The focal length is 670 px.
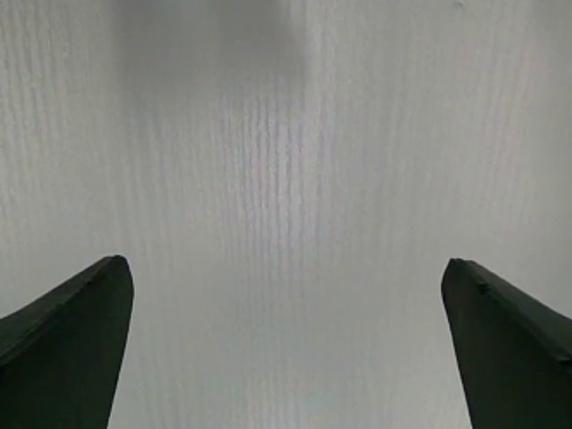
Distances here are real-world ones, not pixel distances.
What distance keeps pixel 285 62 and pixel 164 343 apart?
0.376ft

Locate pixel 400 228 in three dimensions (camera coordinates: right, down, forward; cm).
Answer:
(4.3, 0.5, 25.2)

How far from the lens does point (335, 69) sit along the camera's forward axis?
219mm

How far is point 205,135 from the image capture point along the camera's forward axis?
22.1 cm

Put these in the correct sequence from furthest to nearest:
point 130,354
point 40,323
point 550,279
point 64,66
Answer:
1. point 550,279
2. point 130,354
3. point 64,66
4. point 40,323

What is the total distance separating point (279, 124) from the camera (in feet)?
0.736

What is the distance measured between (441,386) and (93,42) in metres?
0.201

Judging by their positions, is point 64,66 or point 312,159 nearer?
point 64,66

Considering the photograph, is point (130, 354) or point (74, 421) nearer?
point (74, 421)

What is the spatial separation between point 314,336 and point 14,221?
119mm

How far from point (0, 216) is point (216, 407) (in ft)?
0.375

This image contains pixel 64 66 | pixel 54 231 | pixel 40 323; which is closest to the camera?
pixel 40 323

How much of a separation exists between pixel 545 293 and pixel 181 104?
0.559ft

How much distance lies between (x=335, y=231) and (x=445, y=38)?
0.257 ft

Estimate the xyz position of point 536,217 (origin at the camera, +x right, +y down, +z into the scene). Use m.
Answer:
(0.098, 0.001, 0.261)

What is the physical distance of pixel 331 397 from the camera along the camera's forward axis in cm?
28.3

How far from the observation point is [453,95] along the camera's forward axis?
231 mm

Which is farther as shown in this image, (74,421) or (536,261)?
(536,261)

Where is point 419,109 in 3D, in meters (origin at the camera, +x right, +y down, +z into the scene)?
(0.046, -0.037, 0.231)

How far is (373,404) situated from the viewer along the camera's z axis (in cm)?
28.9

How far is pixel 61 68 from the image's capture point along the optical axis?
0.202 metres

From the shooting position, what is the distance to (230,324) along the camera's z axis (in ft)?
0.843

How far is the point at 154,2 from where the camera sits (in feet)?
0.652
